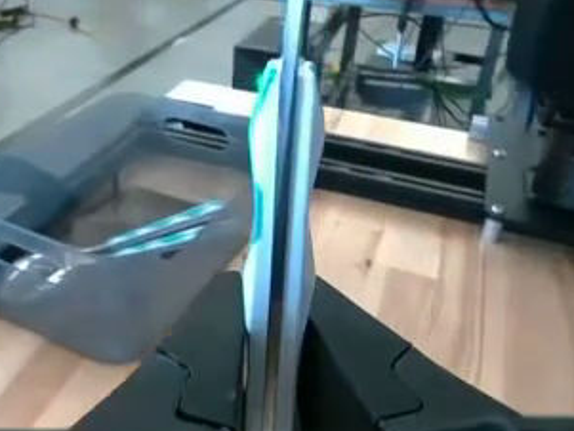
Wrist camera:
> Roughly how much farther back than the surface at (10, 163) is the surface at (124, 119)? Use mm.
102 millimetres
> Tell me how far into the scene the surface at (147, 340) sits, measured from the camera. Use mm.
348 millimetres
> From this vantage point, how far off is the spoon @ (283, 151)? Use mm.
82 millimetres
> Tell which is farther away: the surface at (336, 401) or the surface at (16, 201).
The surface at (16, 201)
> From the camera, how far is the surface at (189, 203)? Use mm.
494 millimetres
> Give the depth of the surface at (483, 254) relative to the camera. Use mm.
483 millimetres
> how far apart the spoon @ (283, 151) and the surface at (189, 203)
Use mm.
420 millimetres
